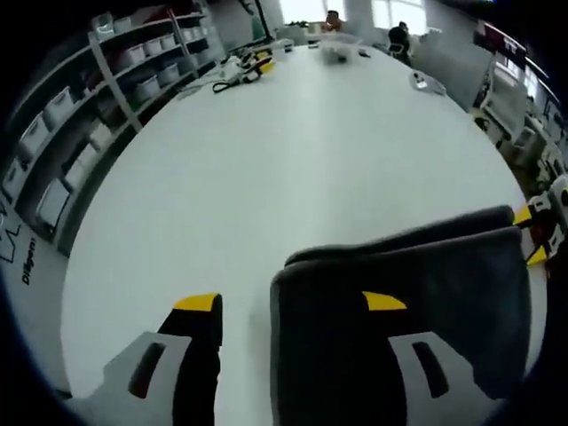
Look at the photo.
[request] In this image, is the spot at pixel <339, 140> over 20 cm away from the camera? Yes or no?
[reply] yes
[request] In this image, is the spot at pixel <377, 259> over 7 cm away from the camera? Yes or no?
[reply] yes
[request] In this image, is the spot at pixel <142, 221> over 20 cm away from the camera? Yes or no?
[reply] yes
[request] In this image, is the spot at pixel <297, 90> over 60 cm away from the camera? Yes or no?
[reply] no
